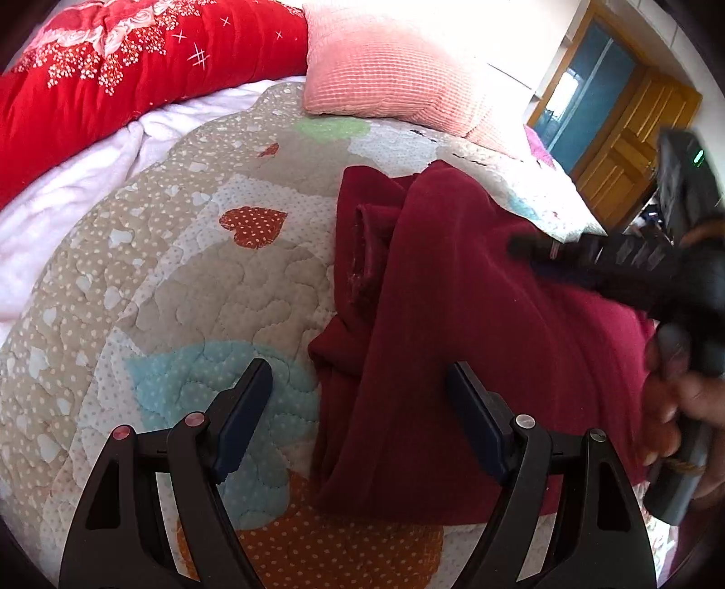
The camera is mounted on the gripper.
Query: Looking at this photo, what's the depth of pixel (x=221, y=449)?
Result: ~6.3 centimetres.
Query: In three-dimensional space, how far apart are pixel (x=274, y=455) and pixel (x=170, y=234)?
Result: ~14.4 centimetres.
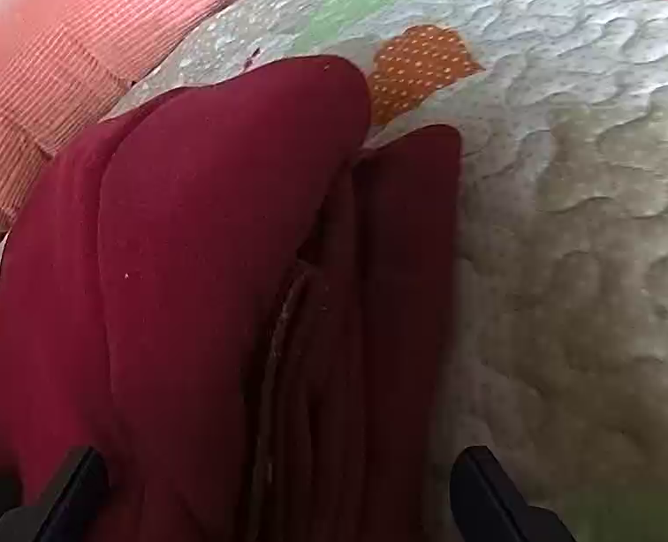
Query: Looking at this photo, what's the depth of pixel (x=65, y=474)?
Result: ~9.1 centimetres.
Query: In three-dimensional space, how far apart are pixel (x=337, y=147) and pixel (x=142, y=282)?
Result: ~6.0 centimetres.
